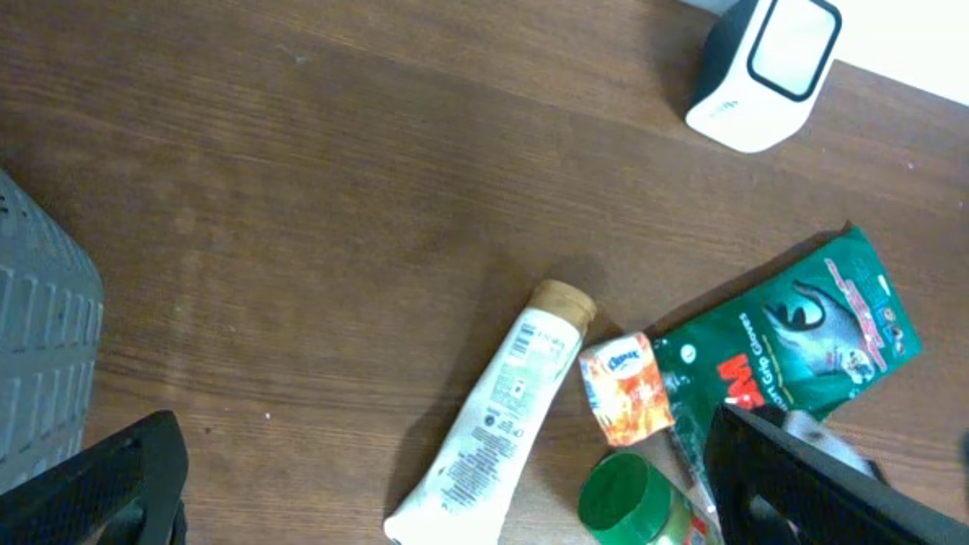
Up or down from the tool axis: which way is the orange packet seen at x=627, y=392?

Down

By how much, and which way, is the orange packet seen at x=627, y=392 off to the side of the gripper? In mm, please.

Right 136 millimetres

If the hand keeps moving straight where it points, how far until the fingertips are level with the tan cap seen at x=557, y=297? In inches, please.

Around 10.1 inches

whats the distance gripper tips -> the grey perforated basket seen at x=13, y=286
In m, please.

Around 0.171 metres

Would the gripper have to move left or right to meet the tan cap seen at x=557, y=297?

Right

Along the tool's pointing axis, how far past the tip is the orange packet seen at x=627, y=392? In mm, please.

Around 243 millimetres

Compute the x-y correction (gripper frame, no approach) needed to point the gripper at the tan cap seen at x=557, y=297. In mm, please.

Right 78 millimetres, down 124 millimetres

